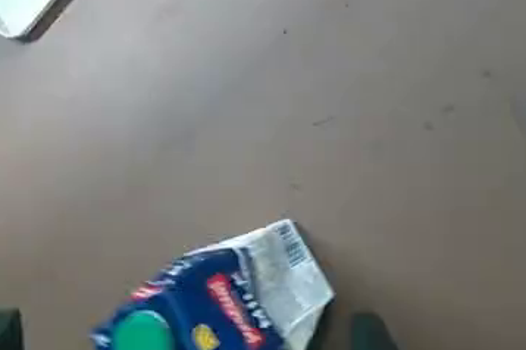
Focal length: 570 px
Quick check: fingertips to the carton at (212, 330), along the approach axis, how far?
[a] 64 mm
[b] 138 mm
b
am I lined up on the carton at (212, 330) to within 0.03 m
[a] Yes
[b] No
b
